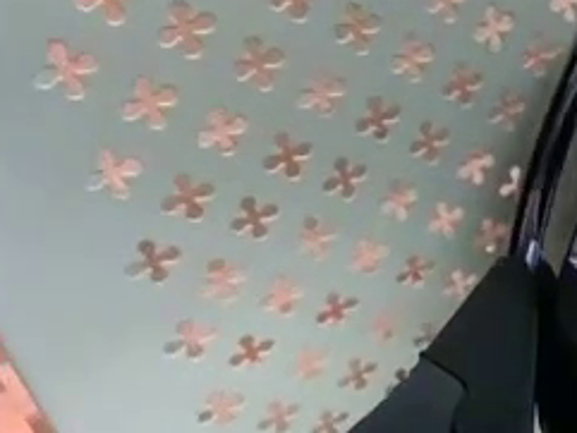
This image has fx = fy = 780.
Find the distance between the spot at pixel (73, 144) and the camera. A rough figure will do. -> roughly 11 cm
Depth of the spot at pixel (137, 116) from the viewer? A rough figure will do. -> roughly 11 cm
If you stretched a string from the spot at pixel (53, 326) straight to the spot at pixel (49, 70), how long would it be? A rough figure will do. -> roughly 4 cm
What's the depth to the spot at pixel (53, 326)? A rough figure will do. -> roughly 12 cm
